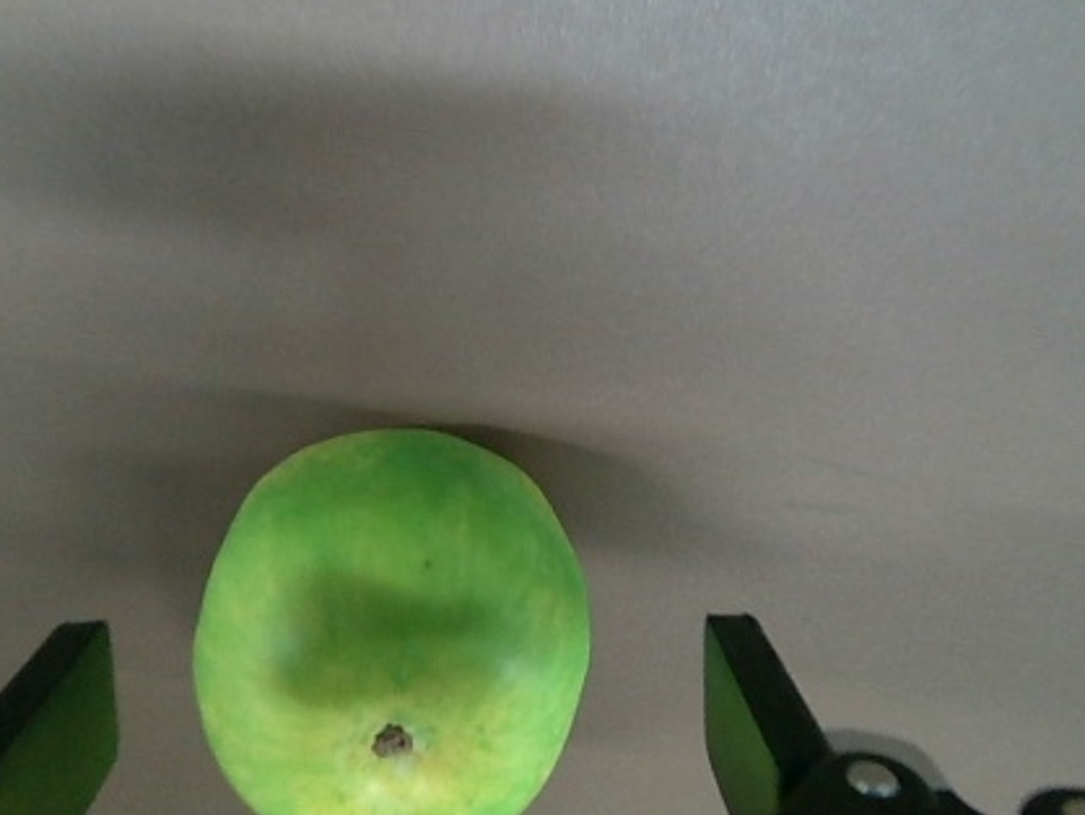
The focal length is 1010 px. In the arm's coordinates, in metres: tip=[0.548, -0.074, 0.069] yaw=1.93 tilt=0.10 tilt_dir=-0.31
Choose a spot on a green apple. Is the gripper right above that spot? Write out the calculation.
Green apple: pixel (393, 642)
Where the gripper would land: (413, 624)
Error right in the image ≈ -0.003 m
Error up in the image ≈ -0.003 m
Image right, in the arm's axes = (cos(yaw), sin(yaw)) = (cos(1.93), sin(1.93)) = (-0.352, 0.936)
Image up, in the arm's axes = (-sin(yaw), cos(yaw)) = (-0.936, -0.352)
Move = error right * image right + error up * image up = -0.003 * (-0.352, 0.936) + (-0.003) * (-0.936, -0.352) = (0.004, -0.002) m
Goal = tip + move = (0.548, -0.074) + (0.004, -0.002) = (0.552, -0.076) m
Distance to move = sqrt(0.004^2 + (-0.002)^2) = 0.004 m
Lined up (within 0.02 m)? 0.004 < 0.02, so yes
